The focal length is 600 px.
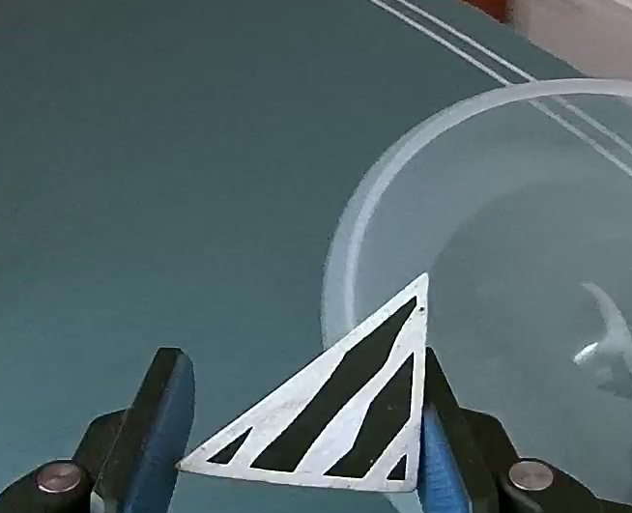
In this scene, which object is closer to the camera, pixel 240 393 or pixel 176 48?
pixel 240 393

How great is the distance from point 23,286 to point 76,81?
0.165 metres

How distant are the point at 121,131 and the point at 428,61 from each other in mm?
177

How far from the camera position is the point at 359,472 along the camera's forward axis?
97 mm

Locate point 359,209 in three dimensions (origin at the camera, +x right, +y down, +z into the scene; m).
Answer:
(0.014, -0.015, 0.191)

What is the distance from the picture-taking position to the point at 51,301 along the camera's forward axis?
23.8 centimetres

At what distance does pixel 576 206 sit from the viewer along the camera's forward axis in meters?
0.227

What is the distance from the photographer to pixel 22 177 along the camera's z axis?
0.961ft

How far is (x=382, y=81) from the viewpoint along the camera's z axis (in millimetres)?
315

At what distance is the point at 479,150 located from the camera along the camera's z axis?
219mm

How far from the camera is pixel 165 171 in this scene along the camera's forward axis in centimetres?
28.6

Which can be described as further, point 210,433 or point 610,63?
point 610,63

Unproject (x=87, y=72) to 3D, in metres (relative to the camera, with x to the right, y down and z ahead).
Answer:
(-0.148, -0.116, 0.353)

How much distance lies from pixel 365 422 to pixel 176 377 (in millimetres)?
36

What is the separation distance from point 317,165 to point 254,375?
111mm

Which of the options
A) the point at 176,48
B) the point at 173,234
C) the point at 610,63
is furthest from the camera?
the point at 610,63

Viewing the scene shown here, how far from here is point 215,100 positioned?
319 mm

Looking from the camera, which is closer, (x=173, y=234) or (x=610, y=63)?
(x=173, y=234)

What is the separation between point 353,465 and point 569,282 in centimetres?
14.6

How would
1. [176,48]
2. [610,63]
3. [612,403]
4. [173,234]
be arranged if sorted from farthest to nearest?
[610,63] → [176,48] → [173,234] → [612,403]

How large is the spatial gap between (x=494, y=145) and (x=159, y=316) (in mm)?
146

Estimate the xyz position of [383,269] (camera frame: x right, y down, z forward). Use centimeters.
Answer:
(2.1, 0.4, 18.7)

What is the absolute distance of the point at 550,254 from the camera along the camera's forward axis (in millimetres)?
217
